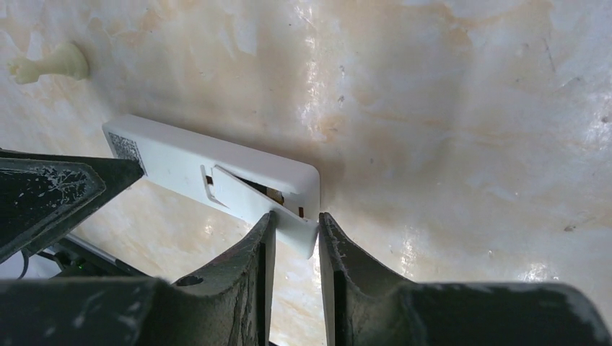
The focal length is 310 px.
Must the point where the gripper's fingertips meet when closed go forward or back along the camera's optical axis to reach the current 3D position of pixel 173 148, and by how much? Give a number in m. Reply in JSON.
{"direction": "forward", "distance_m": 0.019}

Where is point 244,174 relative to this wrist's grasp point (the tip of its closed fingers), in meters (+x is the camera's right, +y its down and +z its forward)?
(-0.025, -0.021, 0.000)

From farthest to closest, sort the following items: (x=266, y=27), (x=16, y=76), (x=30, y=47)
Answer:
(x=30, y=47) > (x=16, y=76) > (x=266, y=27)

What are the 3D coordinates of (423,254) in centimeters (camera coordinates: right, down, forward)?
(5.6, 3.8, 14.8)

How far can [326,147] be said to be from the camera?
14.6 centimetres

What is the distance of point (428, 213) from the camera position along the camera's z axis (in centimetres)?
13.6

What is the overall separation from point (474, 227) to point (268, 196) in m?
0.09

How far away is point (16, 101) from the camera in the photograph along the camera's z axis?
0.29 m

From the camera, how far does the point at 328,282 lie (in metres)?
0.10

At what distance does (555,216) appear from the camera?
4.39 inches

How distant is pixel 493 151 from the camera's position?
0.11m

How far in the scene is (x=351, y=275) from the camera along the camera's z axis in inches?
2.99

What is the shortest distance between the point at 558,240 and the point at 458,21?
0.09 metres

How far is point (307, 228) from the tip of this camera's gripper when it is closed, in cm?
1.1

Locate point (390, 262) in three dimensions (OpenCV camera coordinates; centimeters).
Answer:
(4.3, 4.5, 16.0)

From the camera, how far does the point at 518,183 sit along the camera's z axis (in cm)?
11.2

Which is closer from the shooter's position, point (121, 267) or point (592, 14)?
point (592, 14)

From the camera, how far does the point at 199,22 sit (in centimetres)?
14.7

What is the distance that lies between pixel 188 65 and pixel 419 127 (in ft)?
0.40

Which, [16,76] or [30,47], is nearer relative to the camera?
[16,76]

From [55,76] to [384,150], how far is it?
0.26m

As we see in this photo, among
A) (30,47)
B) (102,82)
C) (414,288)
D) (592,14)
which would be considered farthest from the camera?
(30,47)

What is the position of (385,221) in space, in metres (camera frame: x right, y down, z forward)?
(0.038, 0.022, 0.150)

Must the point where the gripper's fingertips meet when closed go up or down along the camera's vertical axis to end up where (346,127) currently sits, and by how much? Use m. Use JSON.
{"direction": "up", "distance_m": 0.041}

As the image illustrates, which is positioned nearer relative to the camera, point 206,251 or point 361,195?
point 361,195

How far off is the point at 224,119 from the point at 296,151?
0.05m

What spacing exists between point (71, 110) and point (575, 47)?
310mm
